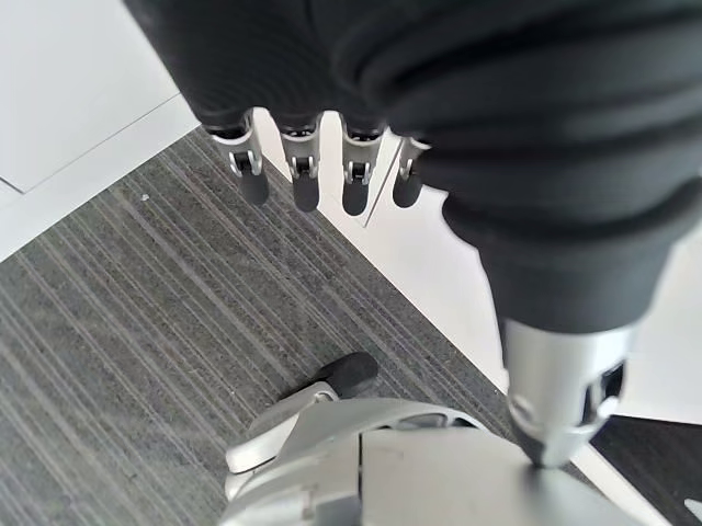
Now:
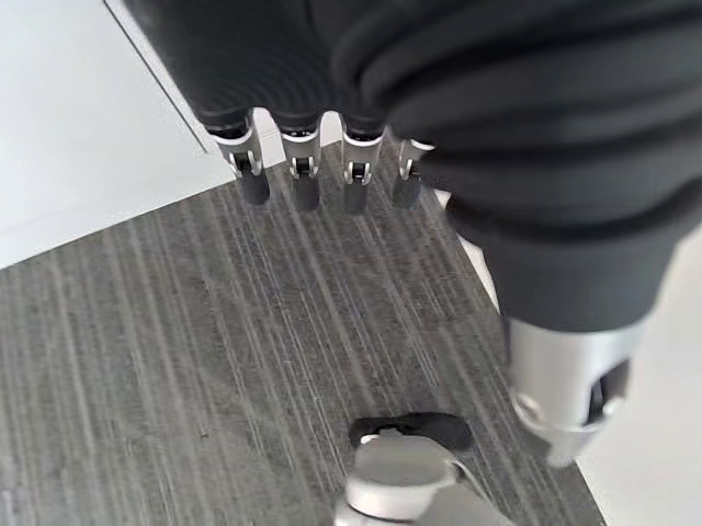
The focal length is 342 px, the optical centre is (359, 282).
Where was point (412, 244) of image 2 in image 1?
[276, 223]
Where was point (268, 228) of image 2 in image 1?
[124, 253]
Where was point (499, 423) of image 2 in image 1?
[396, 344]
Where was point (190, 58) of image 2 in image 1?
on the gripper
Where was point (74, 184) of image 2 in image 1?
out of view
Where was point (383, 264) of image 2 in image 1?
[254, 249]
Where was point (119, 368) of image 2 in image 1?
[10, 451]
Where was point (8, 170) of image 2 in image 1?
out of view
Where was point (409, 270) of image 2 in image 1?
[280, 246]
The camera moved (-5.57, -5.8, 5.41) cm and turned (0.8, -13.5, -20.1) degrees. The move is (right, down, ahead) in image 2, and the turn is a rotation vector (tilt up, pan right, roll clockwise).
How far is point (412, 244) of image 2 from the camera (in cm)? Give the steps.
In image 1: (276, 223)
Lens distortion: small
With the camera's turn undone = (276, 223) rotated by (-0.8, 13.5, 20.1) degrees = (380, 219)
Shift in x = 380 - 412 = -32 px
Pixels from centre = 380 - 359 = 21 px
Depth = (focal length · move right - pixels from centre · move ahead) / shift = (342 · (-5.57) - 21 · 5.41) / (-32) = (-1904.94 - 113.61) / (-32) = -2018.55 / (-32) = 63.1 cm
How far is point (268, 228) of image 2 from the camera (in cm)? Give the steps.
In image 1: (124, 253)
Lens distortion: small
With the camera's turn undone = (124, 253) rotated by (-0.8, 13.5, 20.1) degrees = (246, 204)
Shift in y = 204 - 228 = -24 px
Pixels from centre = 204 - 282 = -78 px
Depth = (focal length · move down - pixels from centre · move ahead) / shift = (342 · (-5.8) - (-78) · 5.41) / (-24) = (-1983.6 - (-421.98)) / (-24) = -1561.62 / (-24) = 65.1 cm
